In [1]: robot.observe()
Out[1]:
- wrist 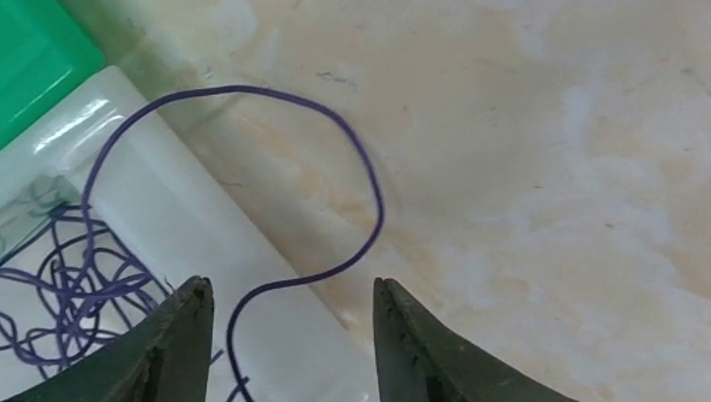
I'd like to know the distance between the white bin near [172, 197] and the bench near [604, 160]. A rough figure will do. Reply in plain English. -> The direct distance between the white bin near [172, 197] and the bench near [604, 160] works out to 10 centimeters.
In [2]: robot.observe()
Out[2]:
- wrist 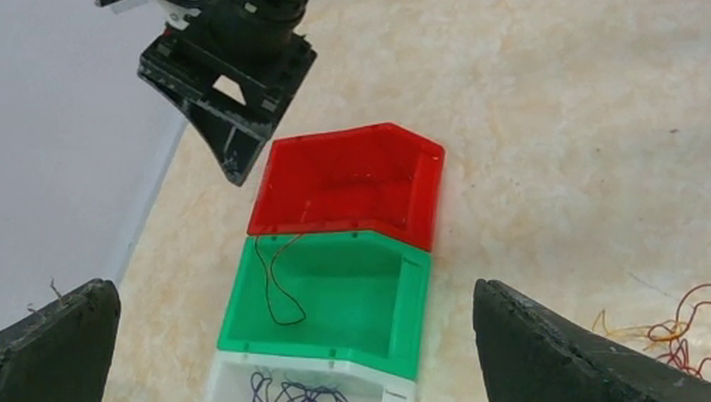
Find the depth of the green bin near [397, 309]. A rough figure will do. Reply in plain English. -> Measured from the camera, the green bin near [397, 309] is 55 centimeters away.
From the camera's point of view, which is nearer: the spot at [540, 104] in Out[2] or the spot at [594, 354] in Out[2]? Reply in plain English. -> Measured from the camera, the closer of the spot at [540, 104] in Out[2] and the spot at [594, 354] in Out[2] is the spot at [594, 354] in Out[2].
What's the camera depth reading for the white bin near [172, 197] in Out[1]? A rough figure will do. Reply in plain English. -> From the lens, the white bin near [172, 197] in Out[1] is about 15 centimeters away.
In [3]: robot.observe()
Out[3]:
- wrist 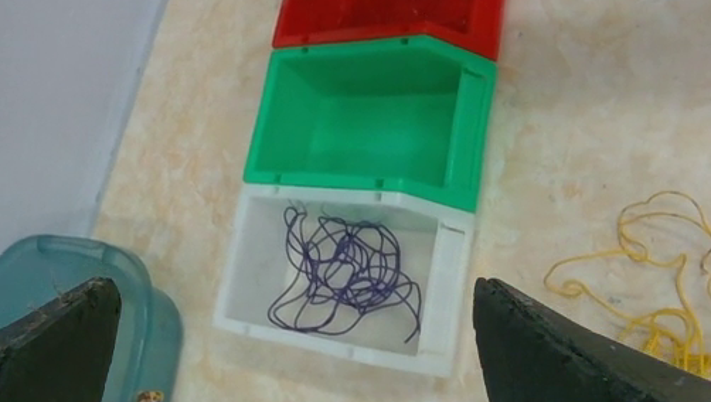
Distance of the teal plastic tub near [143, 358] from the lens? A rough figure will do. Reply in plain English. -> Along the camera's viewing axis, the teal plastic tub near [143, 358] is 50 centimeters out.
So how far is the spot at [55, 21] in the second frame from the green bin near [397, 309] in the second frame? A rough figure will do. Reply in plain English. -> distance from the spot at [55, 21] in the second frame to the green bin near [397, 309] in the second frame is roughly 55 centimeters
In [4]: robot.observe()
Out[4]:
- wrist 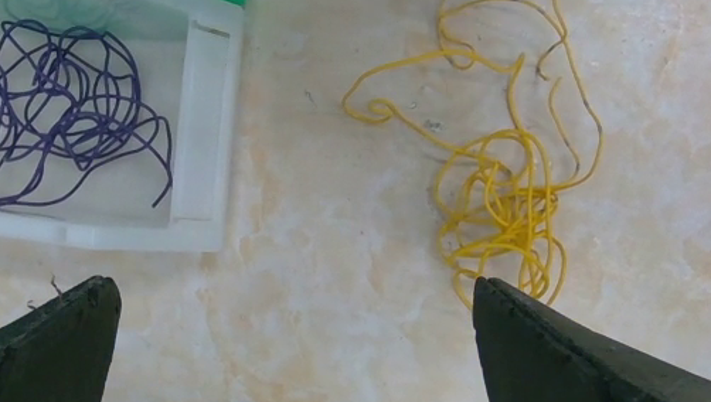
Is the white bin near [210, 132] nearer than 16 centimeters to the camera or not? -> No
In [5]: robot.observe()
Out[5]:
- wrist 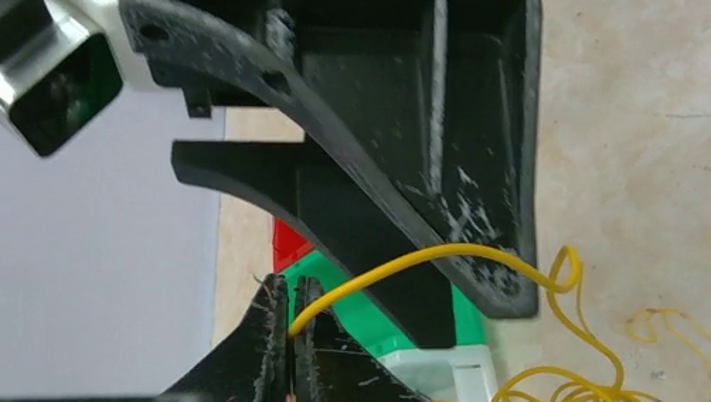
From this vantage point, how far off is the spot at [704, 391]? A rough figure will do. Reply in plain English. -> The spot at [704, 391] appears at a camera distance of 37 centimeters.
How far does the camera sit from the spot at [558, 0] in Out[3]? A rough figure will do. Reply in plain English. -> The camera depth at the spot at [558, 0] in Out[3] is 51 centimeters.
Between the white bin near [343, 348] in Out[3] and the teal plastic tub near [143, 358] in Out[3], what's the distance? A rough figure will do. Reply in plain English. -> Straight-line distance, the white bin near [343, 348] in Out[3] to the teal plastic tub near [143, 358] in Out[3]: 19 centimeters.
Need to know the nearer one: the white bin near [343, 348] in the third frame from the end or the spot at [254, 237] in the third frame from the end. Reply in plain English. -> In the comparison between the white bin near [343, 348] in the third frame from the end and the spot at [254, 237] in the third frame from the end, the closer to the camera is the white bin near [343, 348] in the third frame from the end.
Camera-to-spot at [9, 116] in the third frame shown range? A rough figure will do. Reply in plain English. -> From the look of it, the spot at [9, 116] in the third frame shown is 61 centimeters from the camera.
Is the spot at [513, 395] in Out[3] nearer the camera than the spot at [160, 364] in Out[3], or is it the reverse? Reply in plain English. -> Comparing the spot at [513, 395] in Out[3] with the spot at [160, 364] in Out[3], the nearer to the camera is the spot at [513, 395] in Out[3].
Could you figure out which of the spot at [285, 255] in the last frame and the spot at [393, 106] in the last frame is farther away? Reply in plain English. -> Of the spot at [285, 255] in the last frame and the spot at [393, 106] in the last frame, the camera is farther from the spot at [285, 255] in the last frame.
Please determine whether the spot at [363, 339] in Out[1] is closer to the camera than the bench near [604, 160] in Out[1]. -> No
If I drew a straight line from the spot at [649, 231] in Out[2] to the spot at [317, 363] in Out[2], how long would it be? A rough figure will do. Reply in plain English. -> The spot at [649, 231] in Out[2] and the spot at [317, 363] in Out[2] sit about 30 centimeters from each other.
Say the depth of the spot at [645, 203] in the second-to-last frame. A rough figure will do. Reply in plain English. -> The camera sees the spot at [645, 203] in the second-to-last frame at a depth of 31 centimeters.
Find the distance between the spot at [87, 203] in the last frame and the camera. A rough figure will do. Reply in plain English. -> The camera sees the spot at [87, 203] in the last frame at a depth of 78 centimeters.
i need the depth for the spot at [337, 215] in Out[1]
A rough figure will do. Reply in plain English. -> The estimated depth of the spot at [337, 215] in Out[1] from the camera is 18 centimeters.
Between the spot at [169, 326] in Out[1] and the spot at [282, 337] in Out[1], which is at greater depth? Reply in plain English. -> Looking at the spot at [169, 326] in Out[1] and the spot at [282, 337] in Out[1], the one further back is the spot at [282, 337] in Out[1].
